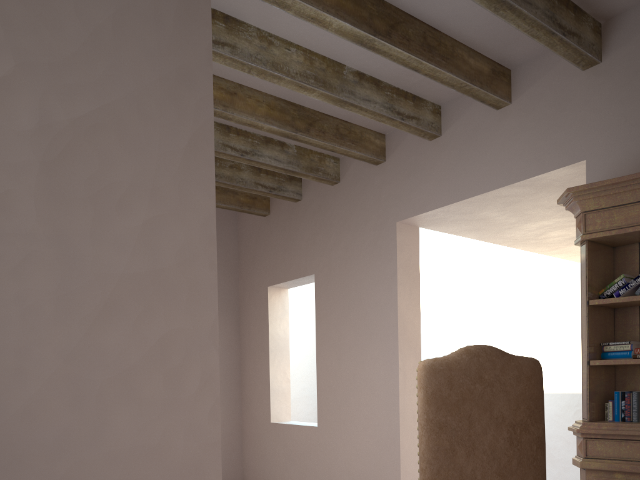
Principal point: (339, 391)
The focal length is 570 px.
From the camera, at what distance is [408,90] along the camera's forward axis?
3531 mm

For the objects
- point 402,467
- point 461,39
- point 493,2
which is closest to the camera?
point 493,2

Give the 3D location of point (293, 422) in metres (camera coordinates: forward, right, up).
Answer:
(5.42, -0.44, -0.30)

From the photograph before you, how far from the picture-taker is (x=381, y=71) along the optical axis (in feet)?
10.8

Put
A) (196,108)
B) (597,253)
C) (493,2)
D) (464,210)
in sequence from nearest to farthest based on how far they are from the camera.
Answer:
(196,108) < (493,2) < (597,253) < (464,210)

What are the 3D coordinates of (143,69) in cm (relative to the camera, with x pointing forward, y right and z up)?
(75, -26, 43)

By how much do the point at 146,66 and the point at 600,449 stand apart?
2486 mm

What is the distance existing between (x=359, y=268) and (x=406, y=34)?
1834mm

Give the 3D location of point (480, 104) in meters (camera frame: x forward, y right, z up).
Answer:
(3.49, 0.87, 1.77)

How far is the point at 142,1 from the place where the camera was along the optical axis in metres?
0.75

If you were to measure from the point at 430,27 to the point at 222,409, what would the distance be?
12.9 feet

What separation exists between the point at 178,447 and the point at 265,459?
4886mm

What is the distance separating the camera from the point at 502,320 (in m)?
6.85

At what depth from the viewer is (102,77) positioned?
28.2 inches

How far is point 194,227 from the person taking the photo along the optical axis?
0.79 m

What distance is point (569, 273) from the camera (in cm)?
616

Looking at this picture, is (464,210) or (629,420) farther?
(464,210)

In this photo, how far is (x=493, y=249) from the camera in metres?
6.92

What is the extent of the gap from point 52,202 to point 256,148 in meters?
3.75

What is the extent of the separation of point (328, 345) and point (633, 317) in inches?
98.8

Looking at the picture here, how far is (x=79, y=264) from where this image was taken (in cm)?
70

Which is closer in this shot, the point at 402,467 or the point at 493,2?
the point at 493,2

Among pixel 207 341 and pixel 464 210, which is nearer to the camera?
pixel 207 341
